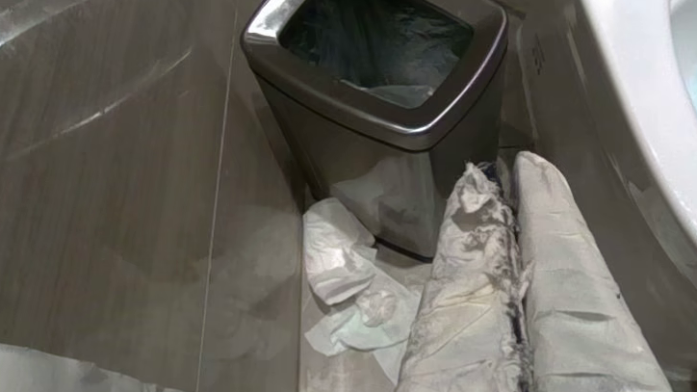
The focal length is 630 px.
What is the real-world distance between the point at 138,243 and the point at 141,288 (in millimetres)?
28

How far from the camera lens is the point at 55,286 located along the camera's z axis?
12.55 inches

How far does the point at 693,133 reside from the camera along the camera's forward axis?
1.184 feet

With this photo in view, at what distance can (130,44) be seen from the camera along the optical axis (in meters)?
0.42

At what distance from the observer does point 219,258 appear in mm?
532

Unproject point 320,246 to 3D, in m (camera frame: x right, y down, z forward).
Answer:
(-0.031, 0.062, 0.793)

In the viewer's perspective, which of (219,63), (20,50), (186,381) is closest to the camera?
(20,50)

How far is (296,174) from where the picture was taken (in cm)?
81.4

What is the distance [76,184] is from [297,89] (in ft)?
0.89

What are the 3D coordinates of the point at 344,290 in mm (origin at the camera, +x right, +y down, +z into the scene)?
(-1, 112, 756)

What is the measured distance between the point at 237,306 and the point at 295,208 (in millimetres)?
255

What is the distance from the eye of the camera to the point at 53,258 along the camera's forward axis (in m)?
0.32

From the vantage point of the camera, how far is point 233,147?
602 millimetres

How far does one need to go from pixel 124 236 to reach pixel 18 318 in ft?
0.33

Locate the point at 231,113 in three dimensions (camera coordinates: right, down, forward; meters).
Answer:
(-0.104, -0.077, 0.607)

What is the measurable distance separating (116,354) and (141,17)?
0.22 meters

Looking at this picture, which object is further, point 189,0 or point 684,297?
point 189,0

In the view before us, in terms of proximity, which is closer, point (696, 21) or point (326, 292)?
point (696, 21)

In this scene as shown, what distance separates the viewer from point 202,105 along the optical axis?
53.6 centimetres

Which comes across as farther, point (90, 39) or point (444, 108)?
point (444, 108)

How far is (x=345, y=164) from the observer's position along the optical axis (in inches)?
25.85

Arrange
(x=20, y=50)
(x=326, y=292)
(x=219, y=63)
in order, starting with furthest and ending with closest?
(x=326, y=292)
(x=219, y=63)
(x=20, y=50)

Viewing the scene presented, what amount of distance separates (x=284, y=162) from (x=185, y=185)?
0.30 meters
